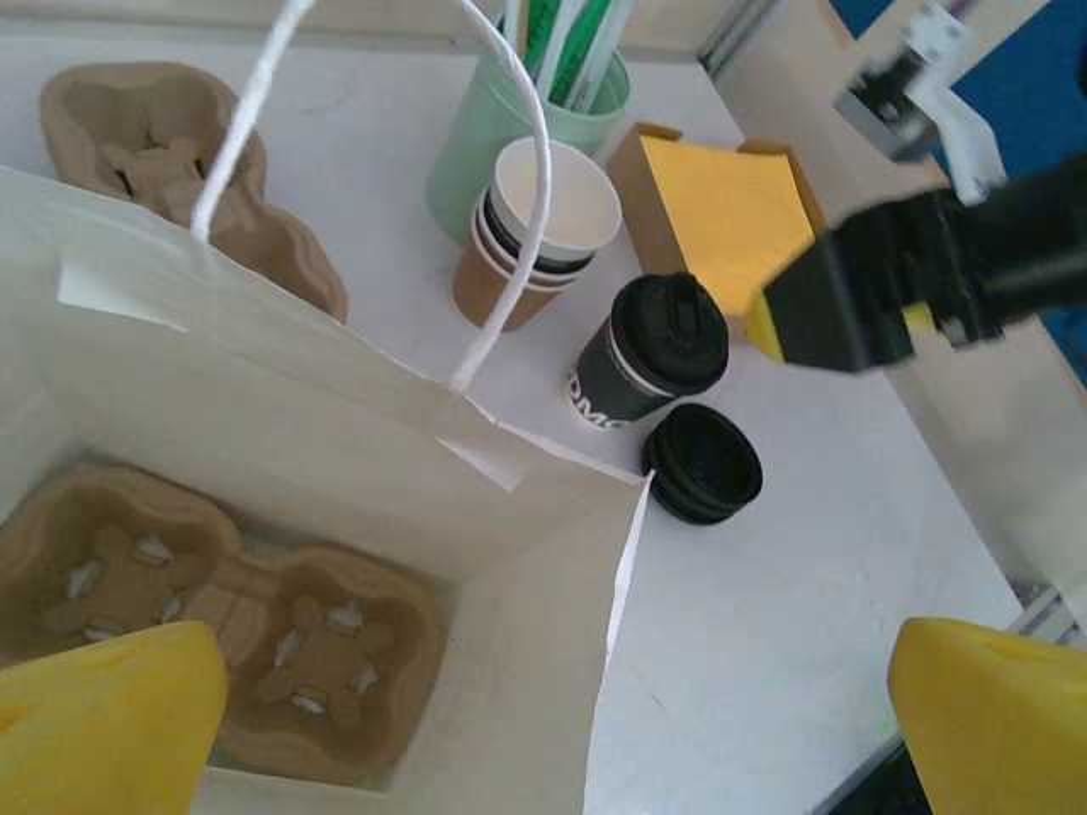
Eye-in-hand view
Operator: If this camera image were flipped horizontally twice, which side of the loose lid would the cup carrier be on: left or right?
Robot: left
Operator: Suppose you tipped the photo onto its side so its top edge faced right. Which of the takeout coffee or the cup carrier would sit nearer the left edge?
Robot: the cup carrier
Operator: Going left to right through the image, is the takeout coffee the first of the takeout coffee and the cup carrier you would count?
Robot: no
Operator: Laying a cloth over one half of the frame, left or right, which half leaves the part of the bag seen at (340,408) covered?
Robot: left
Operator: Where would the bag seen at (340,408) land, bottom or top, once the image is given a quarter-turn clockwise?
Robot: top
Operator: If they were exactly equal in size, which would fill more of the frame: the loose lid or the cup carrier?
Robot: the cup carrier
